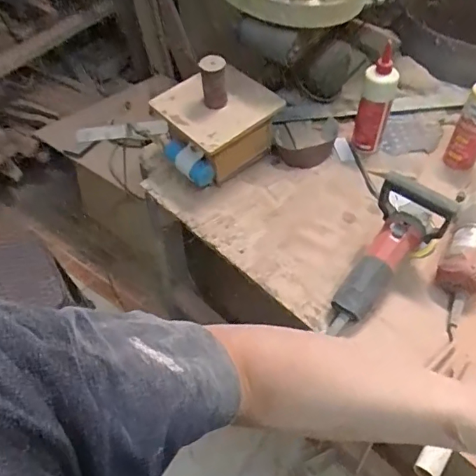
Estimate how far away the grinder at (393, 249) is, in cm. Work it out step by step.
Edges: (404, 176), (335, 335)
True size ≈ 28.9 cm
Size in pixels = √((404 - 335)² + (335 - 176)²) = 173 px
Focal length ≈ 480 px
Depth = focal length × true size / size in pixels = 480 × 28.9 / 173 = 80.2 cm
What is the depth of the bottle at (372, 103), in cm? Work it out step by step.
Edges: (389, 39), (365, 153)
True size ≈ 24.0 cm
Size in pixels = √((389 - 365)² + (153 - 39)²) = 116 px
Depth = focal length × true size / size in pixels = 480 × 24.0 / 116 = 99.3 cm
